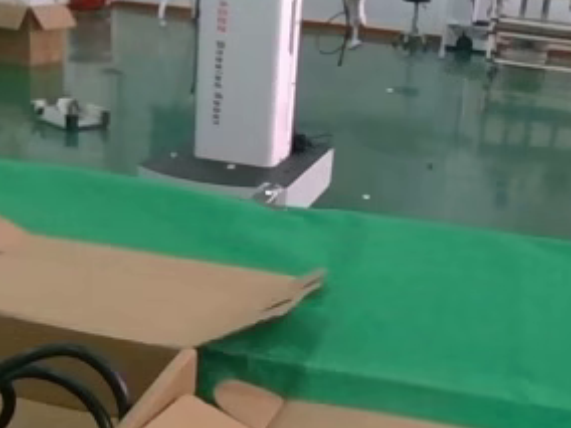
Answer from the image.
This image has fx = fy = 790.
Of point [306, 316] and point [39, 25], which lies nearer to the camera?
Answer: Point [306, 316] sits closer.
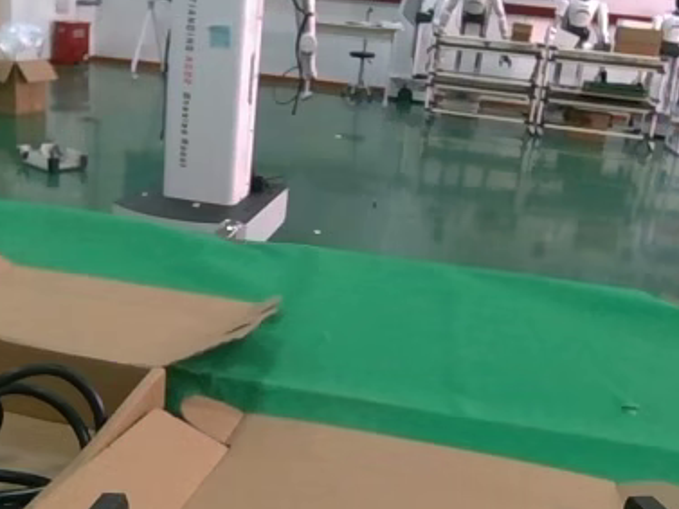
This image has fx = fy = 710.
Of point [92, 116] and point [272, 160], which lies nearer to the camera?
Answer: Point [272, 160] sits closer.
